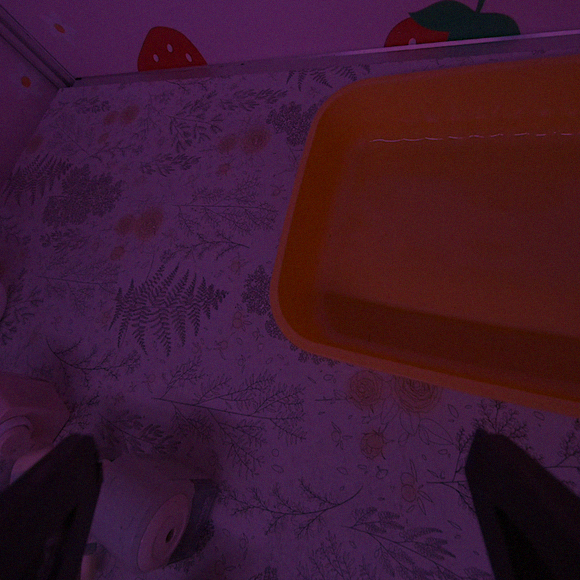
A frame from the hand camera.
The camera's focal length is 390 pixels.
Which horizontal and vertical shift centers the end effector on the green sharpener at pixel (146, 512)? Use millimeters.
94 left, then 190 down
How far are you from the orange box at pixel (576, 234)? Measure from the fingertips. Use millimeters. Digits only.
332
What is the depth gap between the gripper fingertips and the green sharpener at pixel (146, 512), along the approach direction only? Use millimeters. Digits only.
100
